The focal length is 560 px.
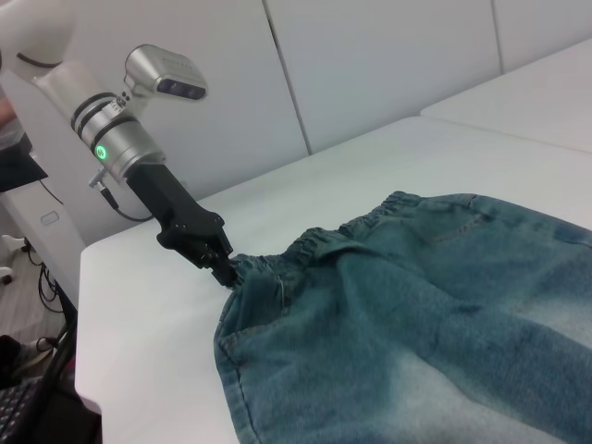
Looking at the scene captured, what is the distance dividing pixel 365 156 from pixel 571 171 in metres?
0.34

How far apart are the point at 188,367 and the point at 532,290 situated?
1.026ft

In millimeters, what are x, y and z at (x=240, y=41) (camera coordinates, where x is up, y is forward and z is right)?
(288, 890, -97)

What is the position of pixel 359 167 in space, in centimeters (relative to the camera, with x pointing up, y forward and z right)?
(8.8, 88.5, 9.0)

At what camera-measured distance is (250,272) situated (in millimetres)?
565

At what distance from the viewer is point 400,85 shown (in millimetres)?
1025

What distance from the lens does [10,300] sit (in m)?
2.64

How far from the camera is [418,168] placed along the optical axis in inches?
31.63

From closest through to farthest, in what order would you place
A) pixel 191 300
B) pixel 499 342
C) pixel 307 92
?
pixel 499 342
pixel 191 300
pixel 307 92

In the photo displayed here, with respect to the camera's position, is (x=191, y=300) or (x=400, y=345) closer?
(x=400, y=345)

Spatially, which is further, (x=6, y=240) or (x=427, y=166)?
(x=6, y=240)

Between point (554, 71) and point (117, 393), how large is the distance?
91.3 centimetres

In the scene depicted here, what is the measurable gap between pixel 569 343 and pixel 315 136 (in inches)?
26.86

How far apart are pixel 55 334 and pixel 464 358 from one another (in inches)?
81.23

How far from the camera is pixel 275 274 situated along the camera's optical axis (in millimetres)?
584

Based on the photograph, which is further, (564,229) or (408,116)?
(408,116)

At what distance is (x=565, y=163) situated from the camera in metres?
0.67

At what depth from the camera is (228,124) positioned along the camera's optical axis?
3.088 ft

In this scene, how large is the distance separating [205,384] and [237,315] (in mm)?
78

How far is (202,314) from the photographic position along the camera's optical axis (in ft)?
1.99

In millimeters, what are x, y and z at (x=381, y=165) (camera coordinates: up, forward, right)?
(90, 862, 122)

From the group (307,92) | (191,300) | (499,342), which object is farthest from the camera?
(307,92)

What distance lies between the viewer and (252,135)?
96.4cm
